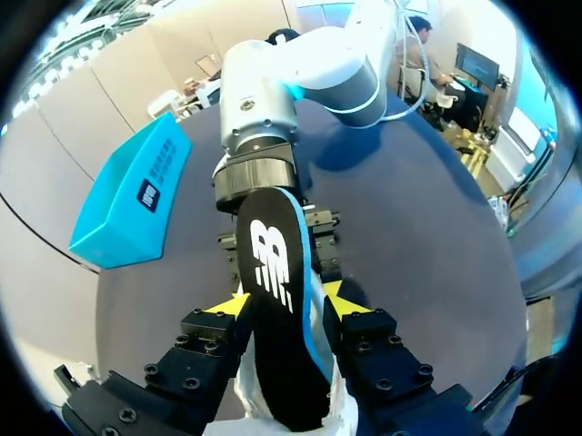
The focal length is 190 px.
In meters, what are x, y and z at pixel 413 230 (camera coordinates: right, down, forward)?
(0.178, 0.011, 0.236)

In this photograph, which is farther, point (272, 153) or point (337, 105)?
point (337, 105)

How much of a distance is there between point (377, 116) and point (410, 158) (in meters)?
0.117

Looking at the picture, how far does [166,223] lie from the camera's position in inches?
13.72

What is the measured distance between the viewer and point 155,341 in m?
0.228

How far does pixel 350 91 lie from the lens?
18.2cm

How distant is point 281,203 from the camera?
10.6 centimetres

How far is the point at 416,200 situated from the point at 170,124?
1.898 ft

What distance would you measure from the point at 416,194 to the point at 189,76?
8.090ft

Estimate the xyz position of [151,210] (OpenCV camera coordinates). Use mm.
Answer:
(-270, -24, 307)

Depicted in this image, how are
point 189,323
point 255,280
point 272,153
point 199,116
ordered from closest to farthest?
point 189,323 < point 255,280 < point 272,153 < point 199,116

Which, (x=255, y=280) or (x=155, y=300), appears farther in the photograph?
(x=155, y=300)

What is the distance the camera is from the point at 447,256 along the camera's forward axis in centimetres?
20.3

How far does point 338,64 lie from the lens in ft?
0.489

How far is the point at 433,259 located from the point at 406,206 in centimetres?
9.1

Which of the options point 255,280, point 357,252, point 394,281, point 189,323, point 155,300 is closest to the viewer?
point 189,323

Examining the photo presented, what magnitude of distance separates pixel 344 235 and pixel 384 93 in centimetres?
22.8

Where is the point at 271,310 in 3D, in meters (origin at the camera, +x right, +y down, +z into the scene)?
(-0.011, 0.052, 0.106)

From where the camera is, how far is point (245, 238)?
120 mm

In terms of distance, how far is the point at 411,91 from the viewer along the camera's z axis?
124.8 centimetres

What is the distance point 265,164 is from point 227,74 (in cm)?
17.2

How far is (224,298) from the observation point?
0.818ft
